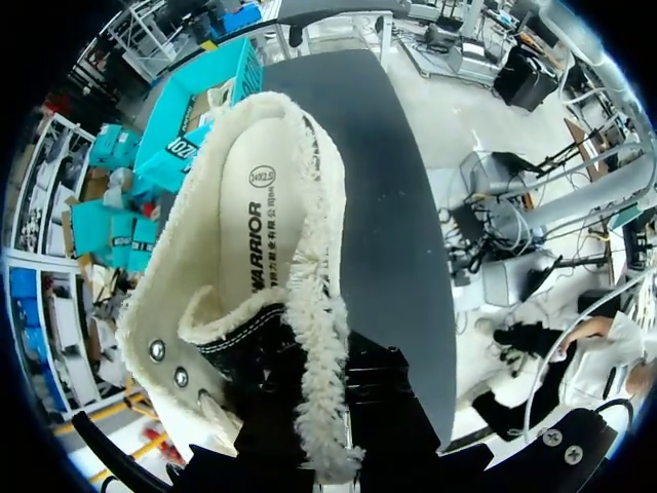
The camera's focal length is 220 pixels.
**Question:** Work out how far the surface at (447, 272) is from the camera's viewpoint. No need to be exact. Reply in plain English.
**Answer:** Relative to the camera, the surface at (447, 272) sits at a depth of 0.37 metres.

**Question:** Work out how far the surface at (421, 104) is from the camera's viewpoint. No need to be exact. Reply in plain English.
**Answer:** Relative to the camera, the surface at (421, 104) sits at a depth of 1.21 metres.

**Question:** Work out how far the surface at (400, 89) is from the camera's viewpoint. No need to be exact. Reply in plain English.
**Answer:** Relative to the camera, the surface at (400, 89) sits at a depth of 1.24 metres.

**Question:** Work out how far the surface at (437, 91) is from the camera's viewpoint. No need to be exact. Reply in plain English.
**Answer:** Relative to the camera, the surface at (437, 91) sits at a depth of 1.21 metres.

